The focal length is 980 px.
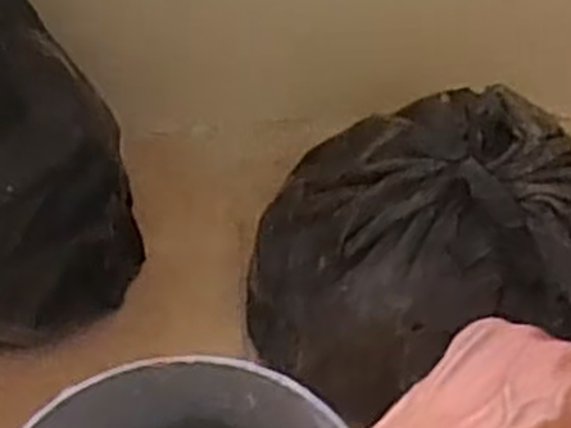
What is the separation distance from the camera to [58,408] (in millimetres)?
437

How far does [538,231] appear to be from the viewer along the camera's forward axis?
1.747 feet

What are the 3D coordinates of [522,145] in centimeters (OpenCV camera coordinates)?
(13.0, -3.8, 53.6)

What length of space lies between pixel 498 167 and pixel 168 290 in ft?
0.832

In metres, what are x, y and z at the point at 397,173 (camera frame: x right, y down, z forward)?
(0.065, -0.024, 0.574)

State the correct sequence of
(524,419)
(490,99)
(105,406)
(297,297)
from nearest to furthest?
(524,419) → (105,406) → (490,99) → (297,297)

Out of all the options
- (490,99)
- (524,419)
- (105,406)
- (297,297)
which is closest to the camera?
(524,419)

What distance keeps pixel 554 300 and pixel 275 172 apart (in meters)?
0.249

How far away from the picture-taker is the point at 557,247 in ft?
1.758

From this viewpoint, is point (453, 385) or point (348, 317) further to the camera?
point (348, 317)

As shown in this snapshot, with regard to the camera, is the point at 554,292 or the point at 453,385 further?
the point at 554,292

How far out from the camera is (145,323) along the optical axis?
0.660 meters

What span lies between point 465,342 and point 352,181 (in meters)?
0.248

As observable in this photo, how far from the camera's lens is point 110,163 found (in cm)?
57.9

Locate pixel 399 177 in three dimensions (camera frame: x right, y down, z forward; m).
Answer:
(0.066, -0.021, 0.570)

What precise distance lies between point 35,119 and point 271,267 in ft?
0.613

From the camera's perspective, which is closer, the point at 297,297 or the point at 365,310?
the point at 365,310

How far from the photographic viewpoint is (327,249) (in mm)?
609

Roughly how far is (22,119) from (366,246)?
0.677 feet

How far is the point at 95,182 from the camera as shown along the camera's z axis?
1.893ft

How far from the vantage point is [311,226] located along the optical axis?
62.8cm

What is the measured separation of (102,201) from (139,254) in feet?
0.370

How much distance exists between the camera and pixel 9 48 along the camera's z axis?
1.768 feet
